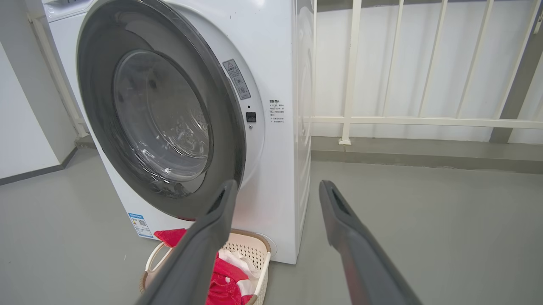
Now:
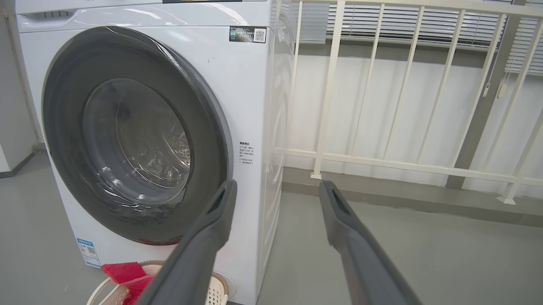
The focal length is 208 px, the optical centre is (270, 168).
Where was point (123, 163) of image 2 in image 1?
[157, 138]
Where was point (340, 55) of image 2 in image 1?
[363, 5]
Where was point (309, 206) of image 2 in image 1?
[340, 172]
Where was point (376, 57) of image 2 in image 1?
[405, 3]
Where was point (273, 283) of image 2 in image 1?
[310, 244]
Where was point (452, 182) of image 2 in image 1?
[496, 136]
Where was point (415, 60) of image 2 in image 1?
[450, 1]
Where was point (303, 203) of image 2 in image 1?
[333, 169]
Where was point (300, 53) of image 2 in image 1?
[319, 10]
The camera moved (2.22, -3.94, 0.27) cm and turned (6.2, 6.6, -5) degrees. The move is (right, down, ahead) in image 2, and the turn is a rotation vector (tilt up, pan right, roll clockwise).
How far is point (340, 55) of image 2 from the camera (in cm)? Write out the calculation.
Match in image 1: (363, 5)
Lens distortion: too large to triangulate
Depth by eye: about 123.9 cm
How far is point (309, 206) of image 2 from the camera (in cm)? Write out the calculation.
Match in image 1: (340, 172)
Lens distortion: small
Corrected for the turn = (340, 172) rotated by (-6.2, -6.6, 5) degrees = (313, 199)
Parallax in y = 199 - 206 = -7 px, too small to triangulate
Depth by eye: about 118.6 cm
